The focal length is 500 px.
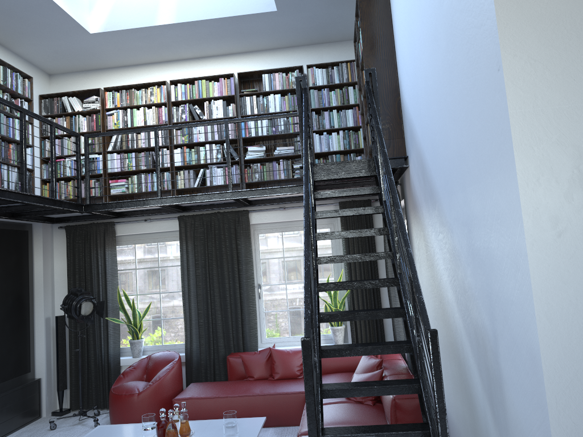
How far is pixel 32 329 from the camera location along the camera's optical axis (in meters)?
6.37

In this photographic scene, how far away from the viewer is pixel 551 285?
176cm

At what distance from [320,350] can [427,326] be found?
0.76 metres

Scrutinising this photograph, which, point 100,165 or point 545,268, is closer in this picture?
point 545,268

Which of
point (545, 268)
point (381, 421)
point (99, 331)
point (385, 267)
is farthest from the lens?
point (99, 331)

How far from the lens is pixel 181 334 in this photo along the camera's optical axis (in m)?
6.64

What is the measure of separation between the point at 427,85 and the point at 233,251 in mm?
3815

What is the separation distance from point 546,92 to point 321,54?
515 centimetres

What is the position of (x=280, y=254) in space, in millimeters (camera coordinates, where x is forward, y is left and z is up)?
(6629, 138, -741)

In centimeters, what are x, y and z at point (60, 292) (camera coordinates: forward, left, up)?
(671, 307, -125)

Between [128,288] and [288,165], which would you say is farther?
[128,288]

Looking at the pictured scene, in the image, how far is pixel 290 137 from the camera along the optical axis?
6601 millimetres

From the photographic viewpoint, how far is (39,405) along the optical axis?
20.6 ft

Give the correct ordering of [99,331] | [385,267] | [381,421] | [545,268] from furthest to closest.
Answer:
[99,331], [385,267], [381,421], [545,268]

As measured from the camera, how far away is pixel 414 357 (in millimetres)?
2883

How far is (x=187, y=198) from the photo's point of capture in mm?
5733

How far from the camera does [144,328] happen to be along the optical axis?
670cm

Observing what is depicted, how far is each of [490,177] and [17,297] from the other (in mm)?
5932

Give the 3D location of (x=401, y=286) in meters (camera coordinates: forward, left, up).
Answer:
(3.15, -0.68, -0.55)

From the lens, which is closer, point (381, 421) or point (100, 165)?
point (381, 421)

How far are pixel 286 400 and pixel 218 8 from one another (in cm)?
440

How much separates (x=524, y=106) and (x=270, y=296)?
5136 mm

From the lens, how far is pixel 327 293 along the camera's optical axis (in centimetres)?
651
